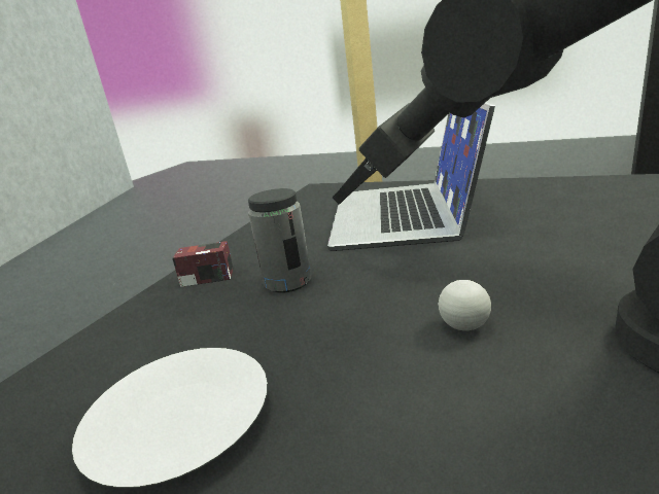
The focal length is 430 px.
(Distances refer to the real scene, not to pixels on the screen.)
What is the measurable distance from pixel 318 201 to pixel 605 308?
68.8cm

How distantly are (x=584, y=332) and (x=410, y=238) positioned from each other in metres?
0.323

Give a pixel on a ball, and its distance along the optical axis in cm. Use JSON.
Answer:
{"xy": [464, 305], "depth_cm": 45.7}

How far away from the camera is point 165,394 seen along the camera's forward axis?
44.7 centimetres

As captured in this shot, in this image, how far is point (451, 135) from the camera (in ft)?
2.919

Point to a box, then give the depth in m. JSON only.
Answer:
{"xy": [203, 263], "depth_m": 0.686}

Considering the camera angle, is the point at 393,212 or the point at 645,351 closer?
the point at 645,351

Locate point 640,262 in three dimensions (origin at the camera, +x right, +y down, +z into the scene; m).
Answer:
(0.269, 0.014, 0.372)

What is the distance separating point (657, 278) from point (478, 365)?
6.78 inches

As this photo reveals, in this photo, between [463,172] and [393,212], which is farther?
[393,212]

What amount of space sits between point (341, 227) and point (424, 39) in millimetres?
427

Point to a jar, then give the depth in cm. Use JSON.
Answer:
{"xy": [279, 240], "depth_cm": 59.5}

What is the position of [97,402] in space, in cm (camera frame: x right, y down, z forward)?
(-22.7, 15.3, 42.1)

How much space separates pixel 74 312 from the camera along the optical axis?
2.170 m

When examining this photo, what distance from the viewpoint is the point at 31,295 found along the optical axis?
2.440 m

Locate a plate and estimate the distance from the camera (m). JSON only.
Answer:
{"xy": [169, 417], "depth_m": 0.415}

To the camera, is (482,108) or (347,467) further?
(482,108)

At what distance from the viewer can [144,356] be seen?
52.5 centimetres

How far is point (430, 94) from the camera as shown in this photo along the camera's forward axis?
1.562ft

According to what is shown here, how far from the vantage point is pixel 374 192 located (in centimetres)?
101.8

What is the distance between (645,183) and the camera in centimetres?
86.4
